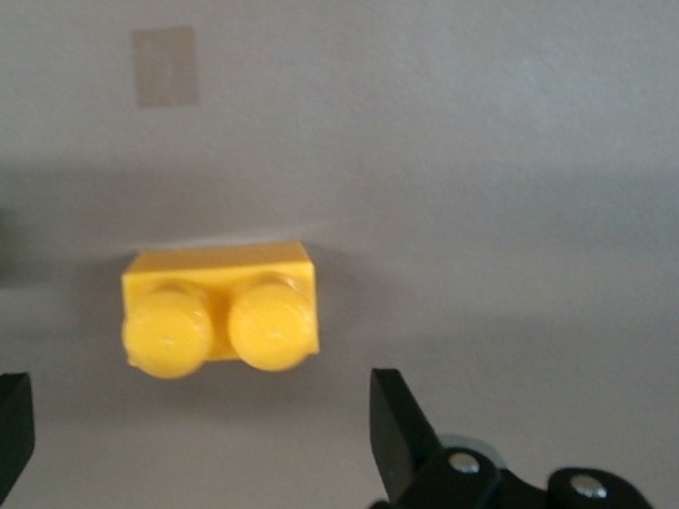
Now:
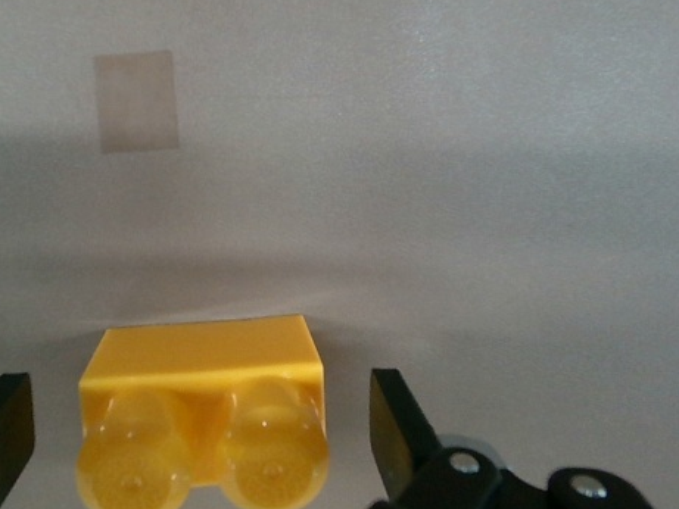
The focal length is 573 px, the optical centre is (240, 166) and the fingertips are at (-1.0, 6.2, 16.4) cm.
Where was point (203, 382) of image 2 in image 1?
[218, 277]
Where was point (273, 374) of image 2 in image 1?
[272, 270]
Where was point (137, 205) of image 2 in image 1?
[166, 150]
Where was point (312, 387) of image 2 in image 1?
[304, 280]
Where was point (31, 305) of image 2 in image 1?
[81, 231]
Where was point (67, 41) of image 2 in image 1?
[109, 19]
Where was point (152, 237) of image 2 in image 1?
[178, 176]
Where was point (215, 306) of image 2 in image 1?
[228, 233]
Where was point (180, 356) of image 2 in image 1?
[200, 262]
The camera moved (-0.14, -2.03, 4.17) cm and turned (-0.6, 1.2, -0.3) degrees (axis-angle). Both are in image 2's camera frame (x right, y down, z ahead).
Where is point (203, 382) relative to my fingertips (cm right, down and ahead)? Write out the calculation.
Same point in image 1: (218, 277)
Lens distortion: small
With the camera's turn undone = (218, 277) rotated by (0.6, -1.2, 0.3) degrees = (205, 271)
Disparity in y = 271 − 382 = -111 px
Pixels from centre = 271 − 166 = 105 px
Depth = (focal length × move down − pixels from centre × move ahead) ÷ disparity = (573 × (-2.03) − 105 × 4.17) ÷ (-111) = (-1163.19 − 437.85) ÷ (-111) = -1601.04 ÷ (-111) = 14.4 cm
Right of the camera = (x − centre x) × depth ÷ focal length = (203 − 240) × 14.4 ÷ 573 = -0.9 cm
Down from the camera = (y − centre y) × depth ÷ focal length = (382 − 166) × 14.4 ÷ 573 = 5.4 cm
Offset = (right, down, depth) − fingertips = (-0.9, 5.4, 14.4) − (-1.0, 6.2, 16.4) = (0.1, -0.8, -2.0) cm
Would closing now pinch that exact spot? yes
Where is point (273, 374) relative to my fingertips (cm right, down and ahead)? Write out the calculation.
Same point in image 1: (272, 270)
Lens distortion: small
With the camera's turn undone = (272, 270) rotated by (0.6, -1.2, 0.3) degrees = (259, 264)
Disparity in y = 264 − 374 = -110 px
Pixels from centre = 264 − 166 = 98 px
Depth = (focal length × move down − pixels from centre × move ahead) ÷ disparity = (573 × (-2.03) − 98 × 4.17) ÷ (-110) = (-1163.19 − 408.66) ÷ (-110) = -1571.85 ÷ (-110) = 14.3 cm
Right of the camera = (x − centre x) × depth ÷ focal length = (273 − 240) × 14.3 ÷ 573 = 0.8 cm
Down from the camera = (y − centre y) × depth ÷ focal length = (374 − 166) × 14.3 ÷ 573 = 5.2 cm
Offset = (right, down, depth) − fingertips = (0.8, 5.2, 14.3) − (-1.0, 6.2, 16.4) = (1.8, -1.0, -2.1) cm
Would closing now pinch that exact spot? maybe
